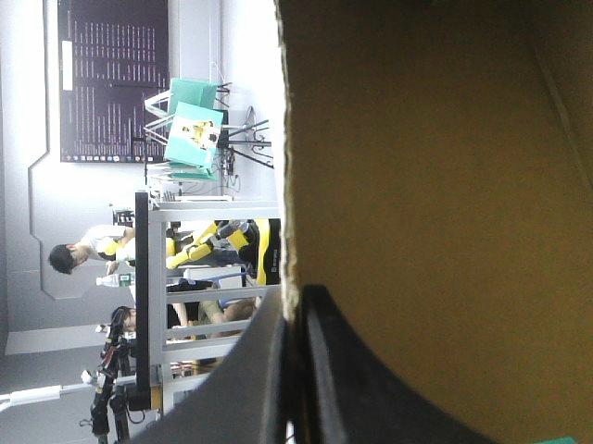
[request] distance the surface at x=110, y=377 and the surface at x=88, y=51
I need it in cm.
[reply] ~461 centimeters
[request] Of the two, the surface at x=110, y=377 and the surface at x=25, y=171, which one is farther back?
[reply] The surface at x=25, y=171
[request] What is the Euclidean distance between the surface at x=153, y=39 and the surface at x=25, y=171? I need it in cm.
[reply] ~215 centimeters
